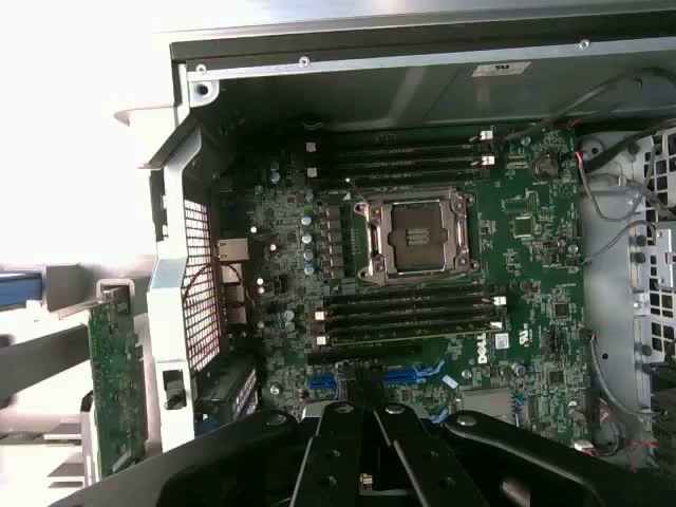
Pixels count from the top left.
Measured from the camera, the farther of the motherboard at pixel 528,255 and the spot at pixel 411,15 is the motherboard at pixel 528,255.
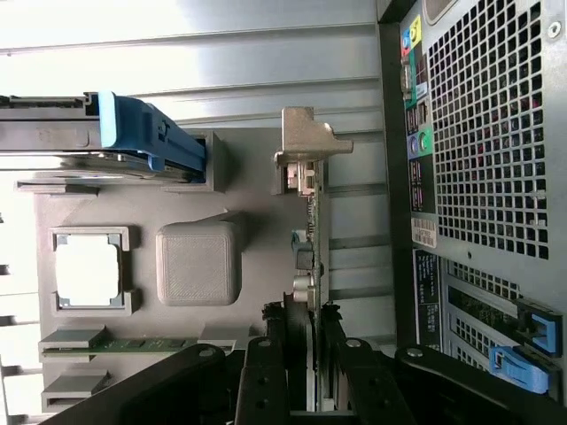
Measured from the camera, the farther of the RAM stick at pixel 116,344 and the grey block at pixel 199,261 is the RAM stick.
